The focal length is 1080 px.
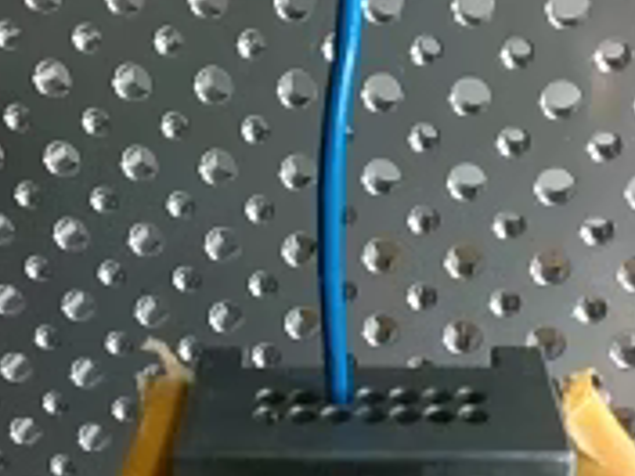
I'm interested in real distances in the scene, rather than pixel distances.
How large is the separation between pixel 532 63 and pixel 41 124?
0.389 feet

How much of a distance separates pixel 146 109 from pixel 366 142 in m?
0.053

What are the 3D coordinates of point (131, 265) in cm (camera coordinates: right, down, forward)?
(-4.7, 0.7, 27.7)

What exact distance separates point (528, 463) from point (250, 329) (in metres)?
0.175

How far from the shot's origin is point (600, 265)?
9.81 inches

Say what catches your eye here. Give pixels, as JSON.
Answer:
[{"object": "black perforated block", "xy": [377, 452]}, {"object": "blue cable", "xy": [340, 160]}]

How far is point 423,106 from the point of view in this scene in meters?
0.245

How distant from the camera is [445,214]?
0.830ft

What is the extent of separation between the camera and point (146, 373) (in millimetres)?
287

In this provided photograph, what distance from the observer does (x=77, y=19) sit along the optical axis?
25.6 centimetres

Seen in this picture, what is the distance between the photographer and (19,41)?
261 mm

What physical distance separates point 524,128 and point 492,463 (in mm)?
148

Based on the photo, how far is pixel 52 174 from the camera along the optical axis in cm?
27.2

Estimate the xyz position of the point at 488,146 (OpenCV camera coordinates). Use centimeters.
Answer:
(3.9, -2.1, 24.5)

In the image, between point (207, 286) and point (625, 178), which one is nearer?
point (625, 178)

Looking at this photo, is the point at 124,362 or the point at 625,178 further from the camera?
the point at 124,362

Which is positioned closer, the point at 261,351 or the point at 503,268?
the point at 503,268

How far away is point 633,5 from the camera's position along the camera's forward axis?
227 millimetres
